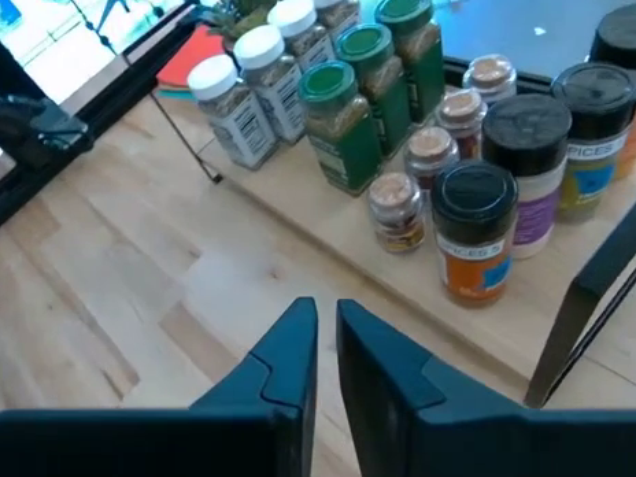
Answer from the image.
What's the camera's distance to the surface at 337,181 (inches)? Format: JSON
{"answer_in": 15.5}
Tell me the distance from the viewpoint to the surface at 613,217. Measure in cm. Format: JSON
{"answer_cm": 32.3}
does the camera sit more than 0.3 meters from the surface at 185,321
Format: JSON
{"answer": true}
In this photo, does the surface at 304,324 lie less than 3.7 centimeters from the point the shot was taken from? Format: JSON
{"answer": false}
